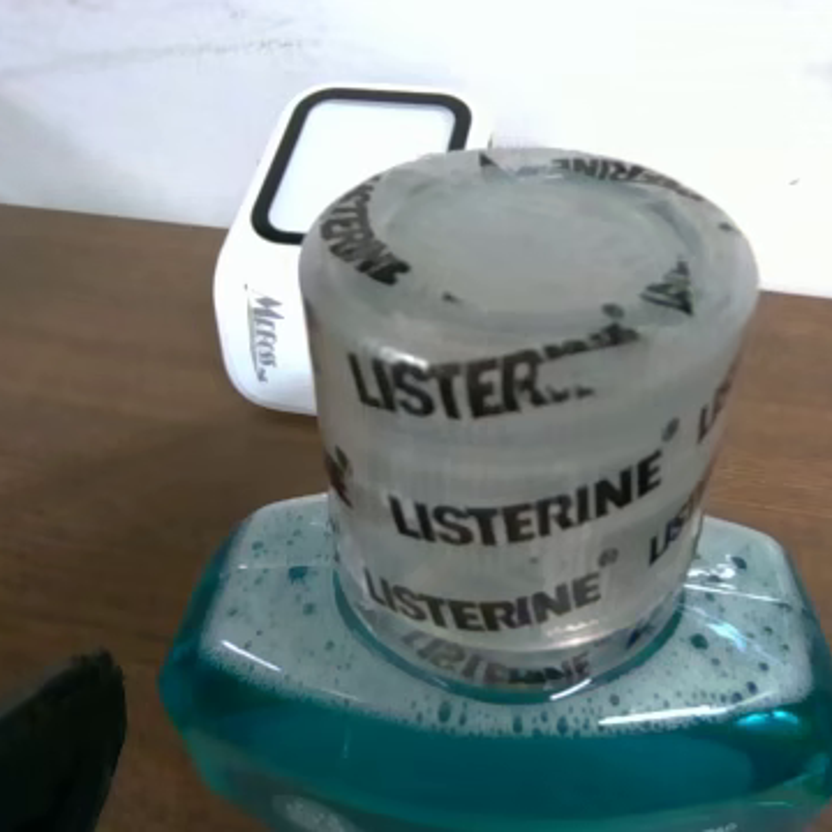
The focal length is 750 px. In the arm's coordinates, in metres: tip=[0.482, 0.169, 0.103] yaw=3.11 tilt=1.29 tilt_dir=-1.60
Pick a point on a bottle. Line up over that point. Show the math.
Bottle: at (495, 648)
Spot straight below the gripper: (479, 689)
Offset right in the picture: about 0.001 m
Offset up in the picture: about -0.015 m (as if seen from straight overhead; perspective puts the point's pixel above the landing spot)
Picture right, in the arm's axes = (cos(yaw), sin(yaw)) = (cos(3.11), sin(3.11)) = (-1.000, 0.032)
Picture up, in the arm's axes = (-sin(yaw), cos(yaw)) = (-0.032, -1.000)
Move = offset right * picture right + offset up * picture up = 0.001 * (-1.000, 0.032) + (-0.015) * (-0.032, -1.000) = (-0.001, 0.015) m
Target = tip + move = (0.482, 0.169) + (-0.001, 0.015) = (0.481, 0.184) m
Length of the move = sqrt((-0.001)^2 + 0.015^2) = 0.015 m
Lined up before moving (within 0.02 m)? 0.015 < 0.02, so yes
